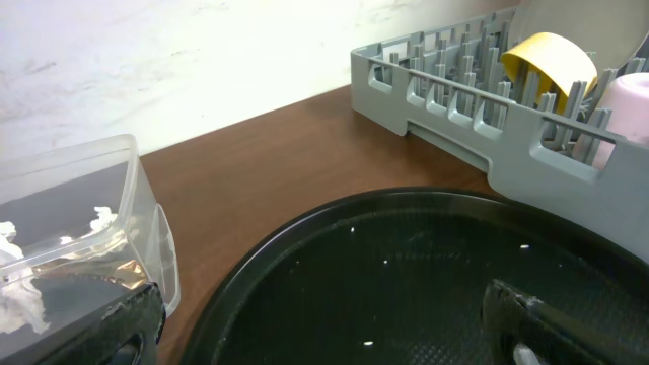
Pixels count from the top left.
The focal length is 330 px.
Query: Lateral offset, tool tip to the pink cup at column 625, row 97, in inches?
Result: Right 11.0 in.
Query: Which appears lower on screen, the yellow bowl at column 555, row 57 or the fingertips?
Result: The fingertips.
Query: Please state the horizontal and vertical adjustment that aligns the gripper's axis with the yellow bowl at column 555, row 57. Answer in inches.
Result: Right 10.9 in, up 1.4 in.
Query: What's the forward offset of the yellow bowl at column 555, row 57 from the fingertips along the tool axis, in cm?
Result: Roughly 35.0 cm.
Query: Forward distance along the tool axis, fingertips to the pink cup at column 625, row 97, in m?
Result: Roughly 0.239 m.
